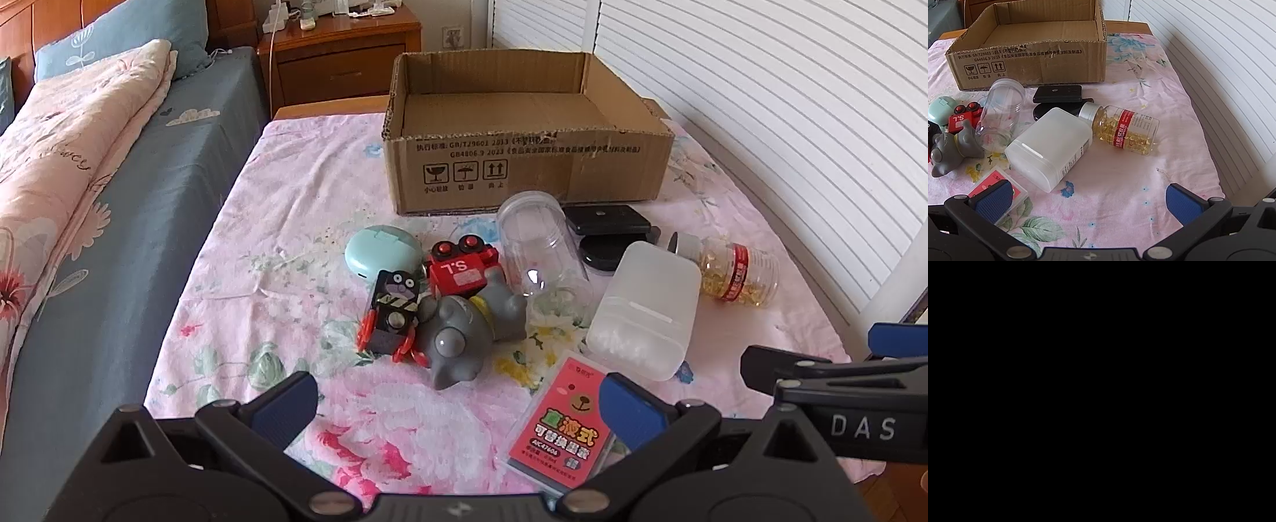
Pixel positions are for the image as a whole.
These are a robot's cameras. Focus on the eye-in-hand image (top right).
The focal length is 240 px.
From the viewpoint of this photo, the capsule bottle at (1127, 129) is 268 millimeters away.
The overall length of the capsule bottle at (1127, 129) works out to 94 millimeters.
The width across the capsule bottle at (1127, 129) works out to 45 millimeters.
